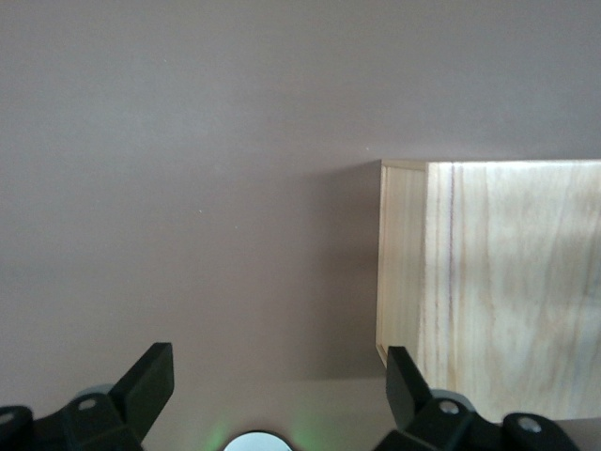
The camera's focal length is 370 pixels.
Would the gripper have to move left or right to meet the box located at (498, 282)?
Right.
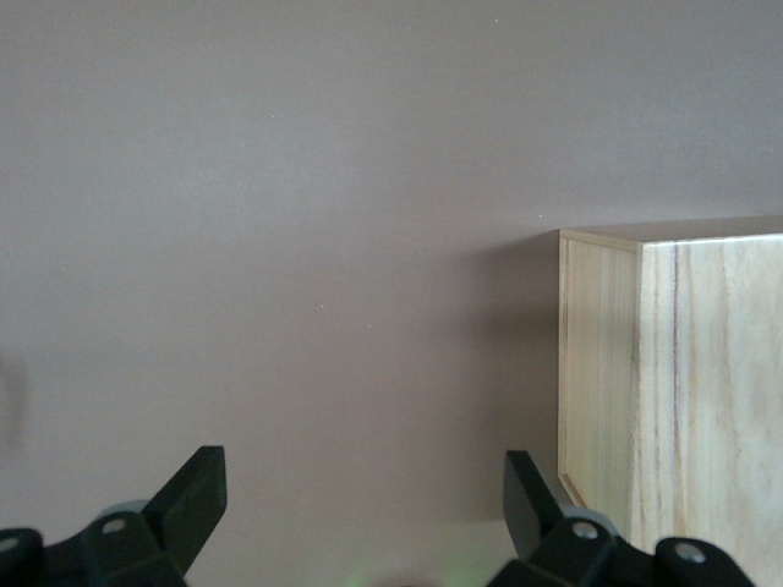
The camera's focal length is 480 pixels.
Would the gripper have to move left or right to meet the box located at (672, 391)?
Right.
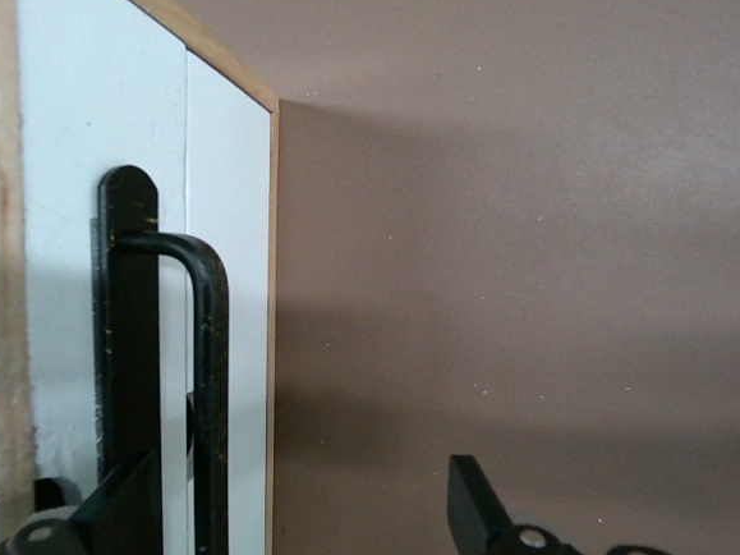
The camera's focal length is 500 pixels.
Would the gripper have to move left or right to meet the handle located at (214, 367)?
Left.
